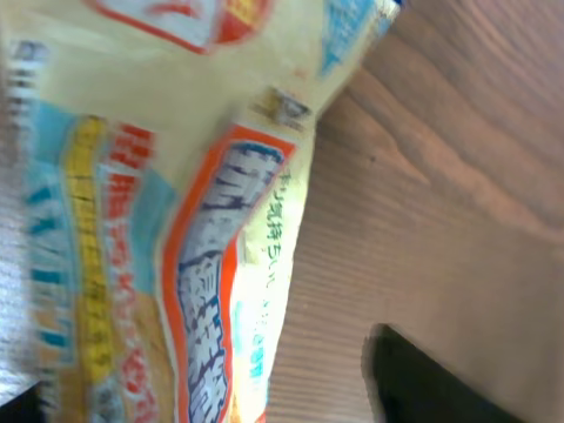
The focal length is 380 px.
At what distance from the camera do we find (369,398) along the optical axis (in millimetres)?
214

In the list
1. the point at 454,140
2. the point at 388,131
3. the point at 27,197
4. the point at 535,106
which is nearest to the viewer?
the point at 27,197

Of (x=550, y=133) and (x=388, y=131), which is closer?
(x=388, y=131)

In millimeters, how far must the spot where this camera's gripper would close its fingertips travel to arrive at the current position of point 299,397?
112

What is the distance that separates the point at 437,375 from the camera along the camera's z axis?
7.1 centimetres

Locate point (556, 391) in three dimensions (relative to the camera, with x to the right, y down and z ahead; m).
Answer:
(0.216, 0.143, 0.319)

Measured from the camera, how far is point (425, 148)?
19.4cm

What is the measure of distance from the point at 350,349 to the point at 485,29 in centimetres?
17.4

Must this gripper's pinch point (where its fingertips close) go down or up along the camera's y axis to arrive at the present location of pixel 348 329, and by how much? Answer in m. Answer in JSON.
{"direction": "down", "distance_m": 0.026}

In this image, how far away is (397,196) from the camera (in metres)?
0.191

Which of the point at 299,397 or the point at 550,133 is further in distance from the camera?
the point at 550,133

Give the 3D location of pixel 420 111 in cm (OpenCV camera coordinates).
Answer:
(6.5, -4.8, 18.7)

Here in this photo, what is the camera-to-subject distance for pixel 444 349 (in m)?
0.237

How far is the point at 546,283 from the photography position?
277mm

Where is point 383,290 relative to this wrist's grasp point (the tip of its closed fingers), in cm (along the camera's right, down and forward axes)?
(6.1, 0.7, 10.6)

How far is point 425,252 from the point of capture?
0.210m

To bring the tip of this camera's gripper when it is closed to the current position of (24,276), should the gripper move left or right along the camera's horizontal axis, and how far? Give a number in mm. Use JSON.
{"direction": "left", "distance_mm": 77}

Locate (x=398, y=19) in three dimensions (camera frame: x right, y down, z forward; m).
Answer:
(0.050, -0.084, 0.170)

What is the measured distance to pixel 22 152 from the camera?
0.112 metres

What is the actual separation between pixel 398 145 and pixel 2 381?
0.611 ft

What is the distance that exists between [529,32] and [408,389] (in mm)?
216

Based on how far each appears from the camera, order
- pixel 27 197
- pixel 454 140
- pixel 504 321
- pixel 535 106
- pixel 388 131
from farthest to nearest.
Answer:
1. pixel 504 321
2. pixel 535 106
3. pixel 454 140
4. pixel 388 131
5. pixel 27 197

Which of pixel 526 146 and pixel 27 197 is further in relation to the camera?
pixel 526 146

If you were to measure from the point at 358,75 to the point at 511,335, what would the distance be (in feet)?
0.701

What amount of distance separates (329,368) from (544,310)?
0.604ft

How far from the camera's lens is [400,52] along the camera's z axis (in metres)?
0.174
